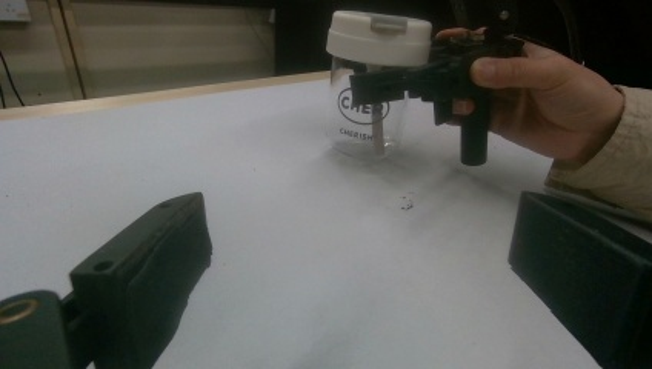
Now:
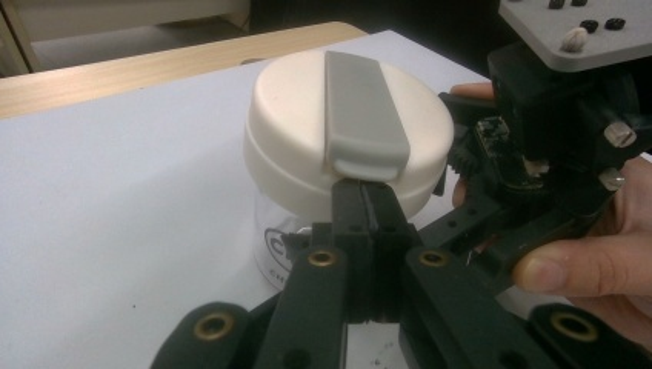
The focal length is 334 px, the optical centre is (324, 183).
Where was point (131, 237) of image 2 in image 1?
[243, 144]
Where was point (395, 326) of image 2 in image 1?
[415, 183]
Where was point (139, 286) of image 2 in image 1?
[254, 161]
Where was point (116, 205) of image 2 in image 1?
[230, 133]
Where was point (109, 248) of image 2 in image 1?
[232, 147]
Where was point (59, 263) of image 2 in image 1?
[206, 151]
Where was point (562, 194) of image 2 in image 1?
[485, 52]
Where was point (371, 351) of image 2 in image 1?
[401, 190]
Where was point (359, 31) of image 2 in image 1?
hidden
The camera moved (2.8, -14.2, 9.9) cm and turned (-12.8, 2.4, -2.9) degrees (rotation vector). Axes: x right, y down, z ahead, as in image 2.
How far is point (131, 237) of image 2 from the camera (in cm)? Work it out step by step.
In image 1: (243, 144)
Lens distortion: small
Corrected for the turn = (243, 144) rotated by (12.8, -2.4, 2.9) degrees = (227, 59)
Shift in y = 59 − 237 = -178 px
Pixels from centre = 59 − 183 = -124 px
Depth = (focal length × move down − pixels from centre × move ahead) ÷ shift = (334 × (-14.2) − (-124) × 9.9) ÷ (-178) = (-4742.8 − (-1227.6)) ÷ (-178) = -3515.2 ÷ (-178) = 19.7 cm
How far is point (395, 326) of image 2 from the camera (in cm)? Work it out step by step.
In image 1: (415, 183)
Lens distortion: small
Corrected for the turn = (415, 183) rotated by (12.8, -2.4, 2.9) degrees = (404, 112)
Shift in y = 112 − 326 = -214 px
Pixels from centre = 112 − 183 = -71 px
Depth = (focal length × move down − pixels from centre × move ahead) ÷ shift = (334 × (-14.2) − (-71) × 9.9) ÷ (-214) = (-4742.8 − (-702.9)) ÷ (-214) = -4039.9 ÷ (-214) = 18.9 cm
